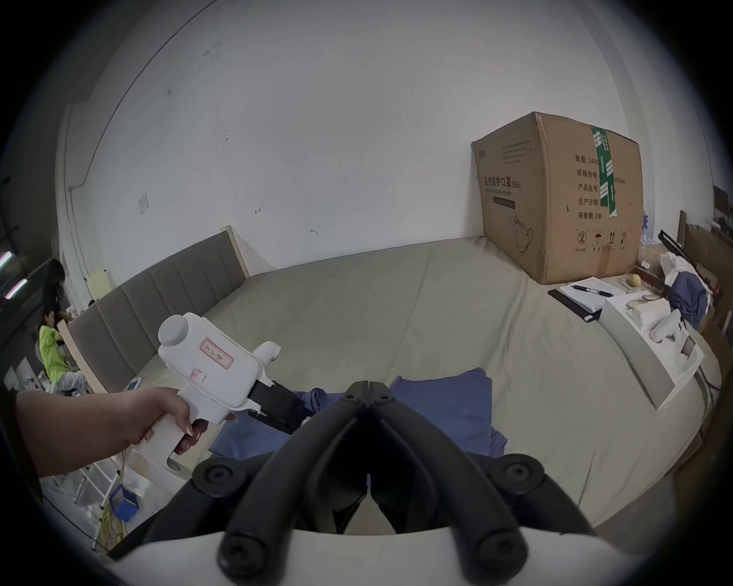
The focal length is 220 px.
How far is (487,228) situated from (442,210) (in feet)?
0.82

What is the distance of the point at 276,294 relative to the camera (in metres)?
0.89

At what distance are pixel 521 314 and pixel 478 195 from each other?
2.597ft

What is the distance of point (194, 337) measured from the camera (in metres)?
0.17

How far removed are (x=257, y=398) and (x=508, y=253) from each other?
3.004ft

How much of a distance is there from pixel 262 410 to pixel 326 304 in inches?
20.02

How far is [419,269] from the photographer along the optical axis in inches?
30.85

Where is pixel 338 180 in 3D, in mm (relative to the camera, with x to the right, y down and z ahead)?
(-146, -586, 1027)

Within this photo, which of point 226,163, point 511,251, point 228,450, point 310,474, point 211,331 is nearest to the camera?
point 310,474

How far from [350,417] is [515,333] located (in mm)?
443

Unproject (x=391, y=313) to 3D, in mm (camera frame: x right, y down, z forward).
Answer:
(65, 51, 564)

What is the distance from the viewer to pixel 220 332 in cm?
19.4

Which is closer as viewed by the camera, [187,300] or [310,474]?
[310,474]

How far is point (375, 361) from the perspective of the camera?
0.42 metres

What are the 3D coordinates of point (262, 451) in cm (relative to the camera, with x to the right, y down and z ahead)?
(-16.7, 25.4, 26.2)

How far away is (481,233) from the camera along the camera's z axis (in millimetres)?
1040

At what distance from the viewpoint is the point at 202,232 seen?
4.192 feet

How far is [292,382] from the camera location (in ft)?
1.34

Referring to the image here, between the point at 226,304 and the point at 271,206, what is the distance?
613 millimetres

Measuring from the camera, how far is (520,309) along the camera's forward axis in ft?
1.46

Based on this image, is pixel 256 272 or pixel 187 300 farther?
pixel 256 272

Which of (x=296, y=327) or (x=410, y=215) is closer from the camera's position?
(x=296, y=327)

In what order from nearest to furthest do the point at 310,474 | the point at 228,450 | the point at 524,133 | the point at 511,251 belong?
the point at 310,474 < the point at 228,450 < the point at 524,133 < the point at 511,251
